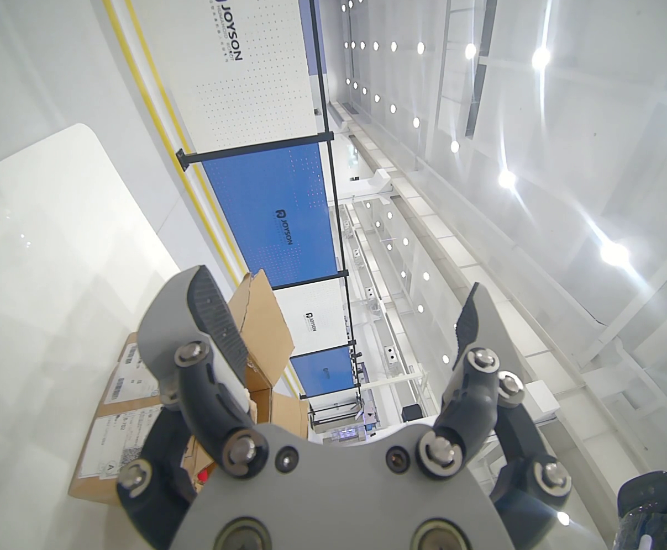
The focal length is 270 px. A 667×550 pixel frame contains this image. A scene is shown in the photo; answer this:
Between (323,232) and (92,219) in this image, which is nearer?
(92,219)

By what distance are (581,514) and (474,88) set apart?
467.74 inches

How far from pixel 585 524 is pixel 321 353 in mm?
7695

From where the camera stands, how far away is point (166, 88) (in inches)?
69.33

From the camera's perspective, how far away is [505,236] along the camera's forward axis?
25.958ft

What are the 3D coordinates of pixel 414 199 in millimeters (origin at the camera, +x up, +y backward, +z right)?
(3091, -10649, 3327)

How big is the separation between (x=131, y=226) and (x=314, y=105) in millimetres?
1909

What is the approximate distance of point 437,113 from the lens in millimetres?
9280

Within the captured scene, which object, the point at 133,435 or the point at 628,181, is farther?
the point at 628,181

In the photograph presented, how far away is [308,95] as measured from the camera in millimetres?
1859

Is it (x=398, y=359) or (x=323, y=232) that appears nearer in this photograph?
(x=323, y=232)

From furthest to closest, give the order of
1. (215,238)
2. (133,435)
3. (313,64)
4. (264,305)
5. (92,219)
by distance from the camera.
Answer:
(215,238) → (313,64) → (264,305) → (92,219) → (133,435)

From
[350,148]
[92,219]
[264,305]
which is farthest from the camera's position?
[350,148]

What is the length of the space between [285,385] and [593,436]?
24.007 ft

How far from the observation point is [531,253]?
7.438 m

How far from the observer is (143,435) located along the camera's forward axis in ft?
1.073

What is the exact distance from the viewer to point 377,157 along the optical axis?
12.372m

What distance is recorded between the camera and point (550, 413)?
5965 millimetres

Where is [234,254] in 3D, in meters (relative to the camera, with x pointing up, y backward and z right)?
(0.204, -2.689, -0.994)

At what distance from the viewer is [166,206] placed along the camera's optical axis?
67.81 inches

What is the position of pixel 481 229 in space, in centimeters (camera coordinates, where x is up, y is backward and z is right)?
(152.8, -857.9, 495.8)

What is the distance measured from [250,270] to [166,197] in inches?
46.95

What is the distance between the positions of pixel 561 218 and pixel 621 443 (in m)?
5.686
